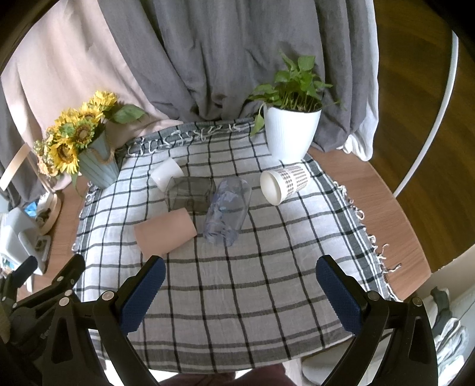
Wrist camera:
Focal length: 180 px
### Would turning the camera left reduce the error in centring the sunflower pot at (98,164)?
yes

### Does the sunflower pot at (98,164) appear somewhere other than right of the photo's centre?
yes

